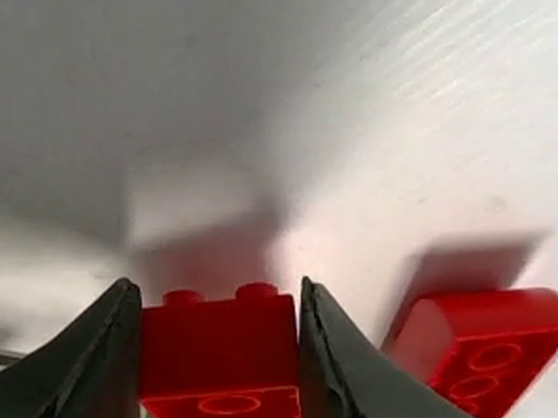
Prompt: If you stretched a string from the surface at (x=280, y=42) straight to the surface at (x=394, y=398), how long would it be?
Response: Roughly 59 mm.

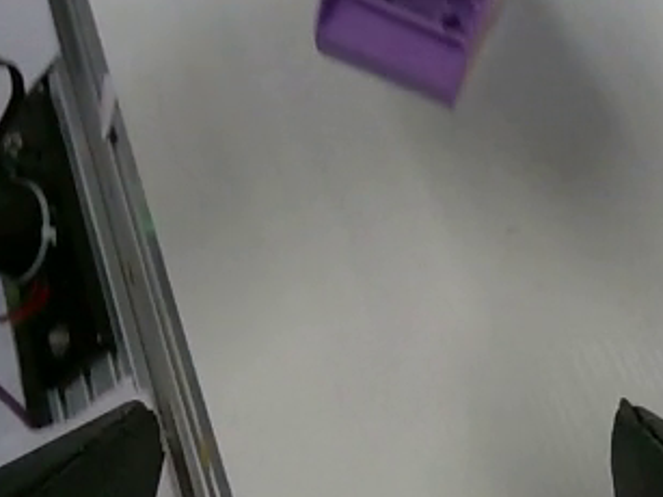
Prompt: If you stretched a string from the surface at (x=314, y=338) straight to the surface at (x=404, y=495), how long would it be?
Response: Roughly 92 mm.

